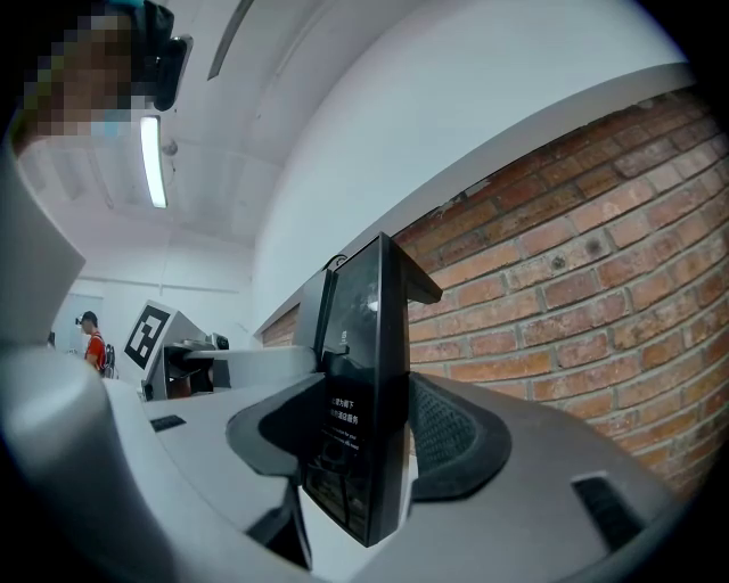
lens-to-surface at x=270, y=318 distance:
1.36m
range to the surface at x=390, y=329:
0.10m
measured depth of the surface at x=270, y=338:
1.89m
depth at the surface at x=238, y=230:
2.50m
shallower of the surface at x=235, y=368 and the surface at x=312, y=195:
the surface at x=235, y=368
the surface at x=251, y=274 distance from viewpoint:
2.67m
